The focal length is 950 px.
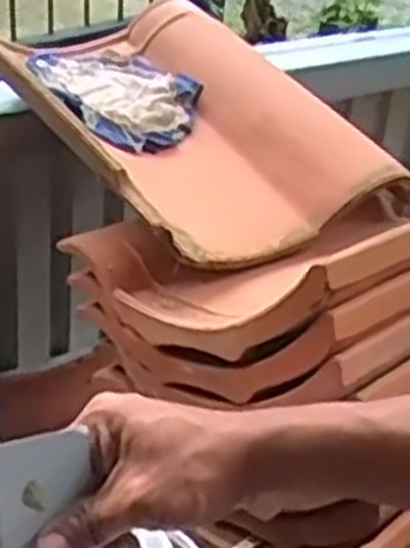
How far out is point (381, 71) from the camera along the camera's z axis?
110.3cm

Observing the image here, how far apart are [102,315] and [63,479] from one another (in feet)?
0.847

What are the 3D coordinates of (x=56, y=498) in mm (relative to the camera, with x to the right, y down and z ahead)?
(-76, 115, 490)

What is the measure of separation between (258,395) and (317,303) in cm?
8.5

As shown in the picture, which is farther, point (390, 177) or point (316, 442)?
point (390, 177)

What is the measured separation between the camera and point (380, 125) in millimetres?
1175

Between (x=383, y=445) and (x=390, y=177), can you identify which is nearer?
(x=383, y=445)

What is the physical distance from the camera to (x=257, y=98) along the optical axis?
883 millimetres

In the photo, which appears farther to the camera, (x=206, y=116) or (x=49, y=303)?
(x=49, y=303)

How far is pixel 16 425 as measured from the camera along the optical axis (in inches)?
34.96

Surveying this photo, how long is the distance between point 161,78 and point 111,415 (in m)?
0.464

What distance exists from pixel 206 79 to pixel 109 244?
9.77 inches

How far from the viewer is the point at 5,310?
1.034 metres

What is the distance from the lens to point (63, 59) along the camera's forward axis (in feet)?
2.894

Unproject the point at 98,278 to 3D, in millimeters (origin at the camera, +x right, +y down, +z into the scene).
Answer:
(-81, 3, 720)

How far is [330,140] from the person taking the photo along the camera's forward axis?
83.0 centimetres

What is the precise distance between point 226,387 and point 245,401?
0.059 ft

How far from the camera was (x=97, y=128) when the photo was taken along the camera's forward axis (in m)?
0.799

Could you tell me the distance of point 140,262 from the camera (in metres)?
0.727

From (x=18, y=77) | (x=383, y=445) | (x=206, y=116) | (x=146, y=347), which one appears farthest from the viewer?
(x=206, y=116)

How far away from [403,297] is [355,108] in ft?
1.851

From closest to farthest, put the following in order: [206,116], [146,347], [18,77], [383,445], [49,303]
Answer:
[383,445]
[146,347]
[18,77]
[206,116]
[49,303]

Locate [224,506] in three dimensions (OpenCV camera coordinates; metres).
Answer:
(0.009, 0.115, 0.477)
